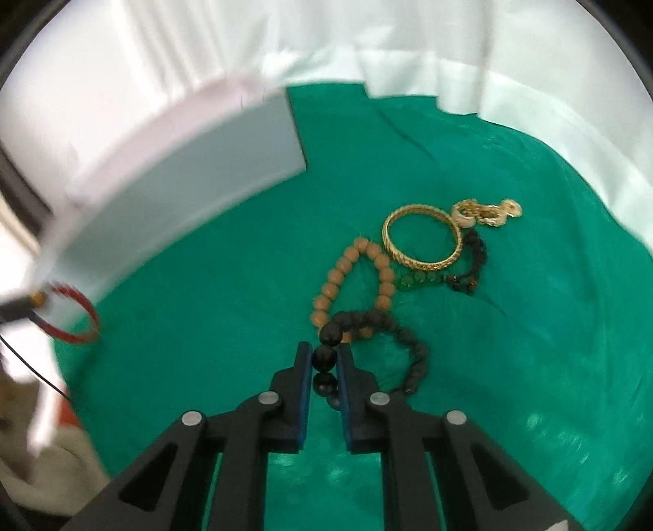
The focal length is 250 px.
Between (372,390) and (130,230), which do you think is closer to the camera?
(372,390)

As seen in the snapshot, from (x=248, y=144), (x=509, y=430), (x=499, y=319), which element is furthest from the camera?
(x=248, y=144)

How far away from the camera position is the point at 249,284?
0.201 m

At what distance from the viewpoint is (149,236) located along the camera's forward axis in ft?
0.767

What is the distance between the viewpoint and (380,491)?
0.108 meters

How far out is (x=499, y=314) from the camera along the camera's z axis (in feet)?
0.481

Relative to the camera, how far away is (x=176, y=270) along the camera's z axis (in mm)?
228

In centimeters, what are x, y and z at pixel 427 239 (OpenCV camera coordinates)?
(8.6, -3.3, 19.0)

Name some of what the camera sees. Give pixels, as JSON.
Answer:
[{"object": "black bead bracelet", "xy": [392, 326]}, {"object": "small black bracelet", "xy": [476, 261]}, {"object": "tan bead bracelet", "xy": [347, 277]}, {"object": "gold bangle", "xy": [422, 236]}]

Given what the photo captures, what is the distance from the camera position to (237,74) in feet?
1.097

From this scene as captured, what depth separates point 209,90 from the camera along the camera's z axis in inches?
13.47

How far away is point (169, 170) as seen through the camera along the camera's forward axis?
190 mm

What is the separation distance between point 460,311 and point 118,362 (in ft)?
1.032

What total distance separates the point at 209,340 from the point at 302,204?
15.0 centimetres

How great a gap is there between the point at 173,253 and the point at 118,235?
7.3 centimetres

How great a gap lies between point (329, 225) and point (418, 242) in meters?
0.077

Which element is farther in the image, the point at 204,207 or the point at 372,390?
the point at 204,207

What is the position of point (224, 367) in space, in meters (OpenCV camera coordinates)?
(-0.073, 0.065, 0.169)
